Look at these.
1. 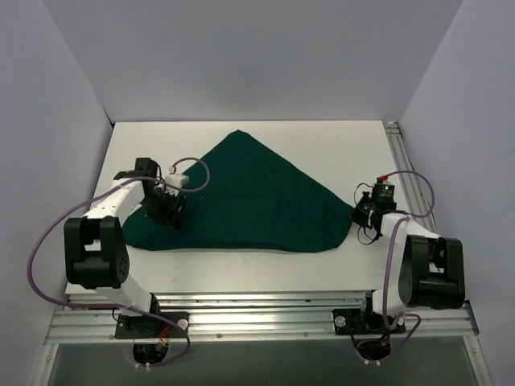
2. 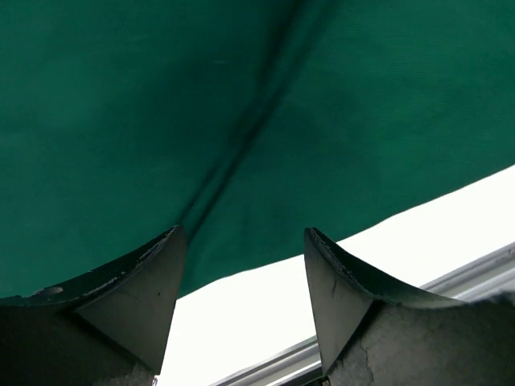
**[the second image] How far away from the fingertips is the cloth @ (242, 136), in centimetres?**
7

